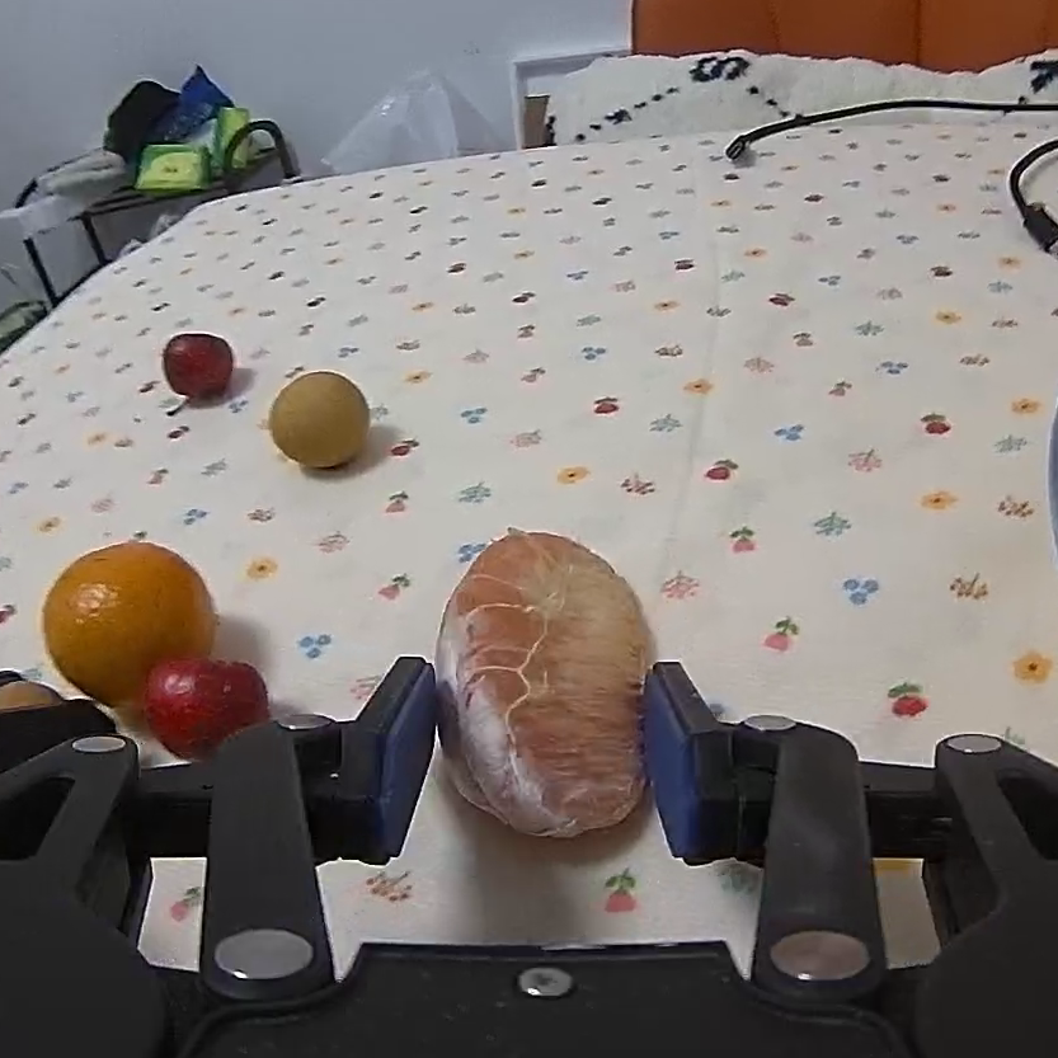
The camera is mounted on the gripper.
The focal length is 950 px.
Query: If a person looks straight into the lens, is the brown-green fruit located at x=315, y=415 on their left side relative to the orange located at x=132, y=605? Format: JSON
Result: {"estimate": "yes"}
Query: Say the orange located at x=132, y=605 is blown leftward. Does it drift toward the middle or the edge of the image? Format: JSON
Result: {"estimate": "the edge"}
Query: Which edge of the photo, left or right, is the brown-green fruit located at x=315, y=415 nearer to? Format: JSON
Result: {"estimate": "left"}
